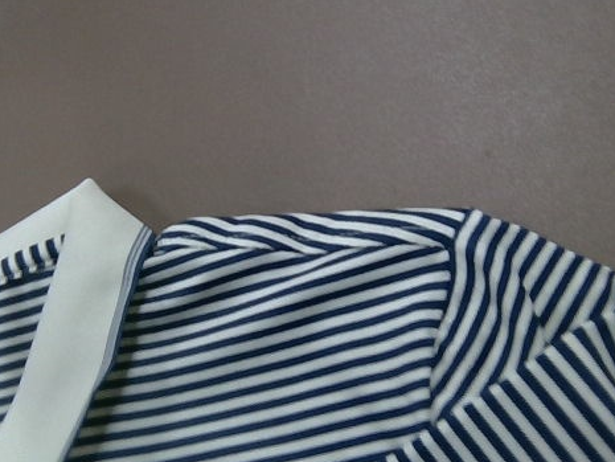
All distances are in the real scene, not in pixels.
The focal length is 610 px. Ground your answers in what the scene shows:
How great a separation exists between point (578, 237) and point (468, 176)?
0.041 meters

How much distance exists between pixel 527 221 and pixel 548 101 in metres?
0.045

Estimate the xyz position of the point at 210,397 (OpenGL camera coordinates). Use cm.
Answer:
(-3.4, -5.9, -21.2)

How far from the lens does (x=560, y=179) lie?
211 millimetres

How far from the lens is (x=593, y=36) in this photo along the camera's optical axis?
22.3cm

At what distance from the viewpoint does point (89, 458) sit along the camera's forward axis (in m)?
0.216

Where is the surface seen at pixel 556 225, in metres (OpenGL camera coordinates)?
(0.082, 0.002, -0.206)

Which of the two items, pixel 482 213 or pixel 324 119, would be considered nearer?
pixel 482 213

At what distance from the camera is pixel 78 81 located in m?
0.277

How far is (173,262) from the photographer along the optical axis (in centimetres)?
22.1

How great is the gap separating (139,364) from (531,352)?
0.439ft

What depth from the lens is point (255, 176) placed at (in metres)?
0.240

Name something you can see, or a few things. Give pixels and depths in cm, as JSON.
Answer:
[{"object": "chest", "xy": [285, 371], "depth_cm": 20.9}]

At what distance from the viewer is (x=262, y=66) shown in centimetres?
25.4

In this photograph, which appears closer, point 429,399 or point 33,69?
point 429,399

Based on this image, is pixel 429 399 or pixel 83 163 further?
pixel 83 163

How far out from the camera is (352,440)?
0.643 ft

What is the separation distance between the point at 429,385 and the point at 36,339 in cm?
14.5
